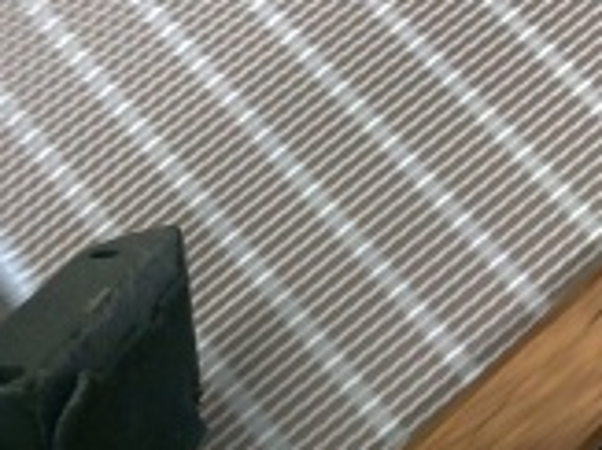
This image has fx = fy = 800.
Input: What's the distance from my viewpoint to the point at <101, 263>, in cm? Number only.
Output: 9.2
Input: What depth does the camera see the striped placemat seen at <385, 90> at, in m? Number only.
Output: 0.118
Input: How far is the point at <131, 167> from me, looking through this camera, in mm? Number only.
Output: 120
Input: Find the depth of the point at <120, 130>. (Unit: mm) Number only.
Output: 122
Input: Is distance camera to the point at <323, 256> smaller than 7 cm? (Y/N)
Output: N
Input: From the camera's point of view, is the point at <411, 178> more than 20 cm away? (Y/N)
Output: N
